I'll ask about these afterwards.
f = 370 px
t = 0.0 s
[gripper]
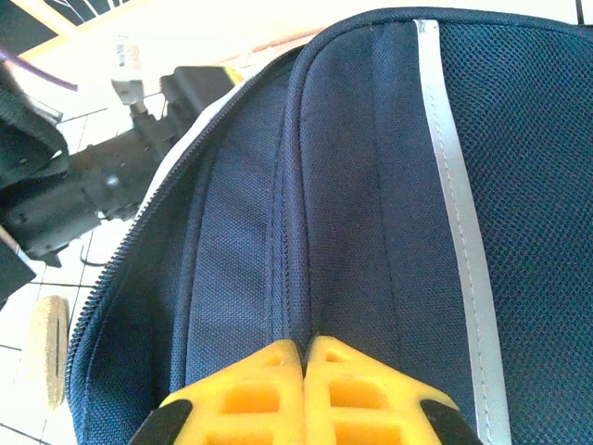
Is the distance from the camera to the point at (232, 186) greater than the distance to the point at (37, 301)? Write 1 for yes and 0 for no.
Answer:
0
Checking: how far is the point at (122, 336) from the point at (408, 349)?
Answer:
Close to 3.7 inches.
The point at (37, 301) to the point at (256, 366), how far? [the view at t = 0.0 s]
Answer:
I'd say 24.4 inches.
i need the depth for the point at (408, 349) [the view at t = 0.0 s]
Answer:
4.6 inches or so.
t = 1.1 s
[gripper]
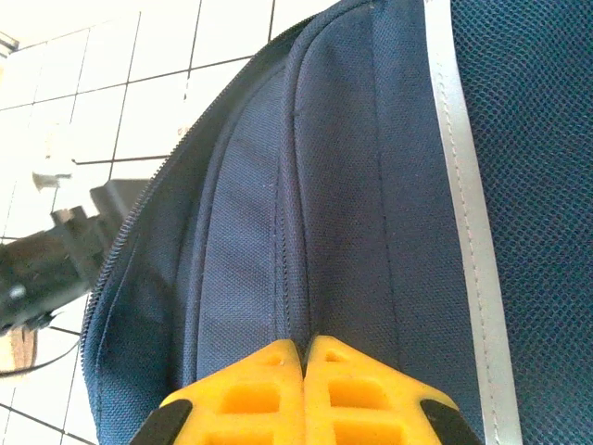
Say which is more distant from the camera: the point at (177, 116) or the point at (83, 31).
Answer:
I'd go with the point at (83, 31).
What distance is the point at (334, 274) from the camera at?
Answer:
Looks like 4.2 inches.
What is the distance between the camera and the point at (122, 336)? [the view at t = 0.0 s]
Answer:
The camera is 4.8 inches from the point at (122, 336).
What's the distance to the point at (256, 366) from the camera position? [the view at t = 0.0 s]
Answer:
Maybe 3.0 inches.
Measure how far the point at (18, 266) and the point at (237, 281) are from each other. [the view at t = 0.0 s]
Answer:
My estimate is 7.2 inches.
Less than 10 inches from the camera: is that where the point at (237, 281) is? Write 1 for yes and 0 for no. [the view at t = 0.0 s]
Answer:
1
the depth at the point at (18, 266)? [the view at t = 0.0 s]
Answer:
The point at (18, 266) sits about 8.8 inches away.
